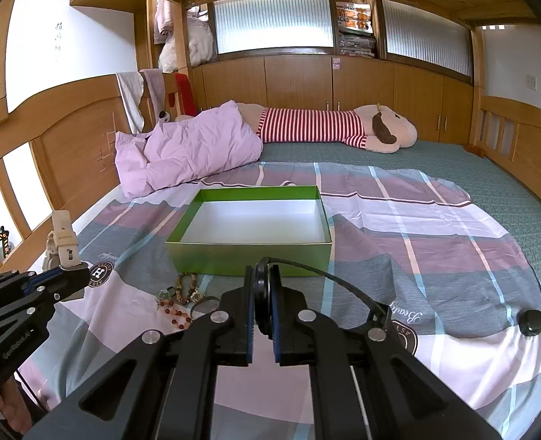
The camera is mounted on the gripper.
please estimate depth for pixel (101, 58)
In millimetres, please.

1397 mm

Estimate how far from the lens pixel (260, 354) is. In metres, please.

0.264 m

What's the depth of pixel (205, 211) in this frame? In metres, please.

0.521 m

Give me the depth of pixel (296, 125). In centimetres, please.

103.1 cm

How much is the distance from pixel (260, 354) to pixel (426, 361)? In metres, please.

0.236 m

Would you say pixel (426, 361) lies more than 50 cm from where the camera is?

no

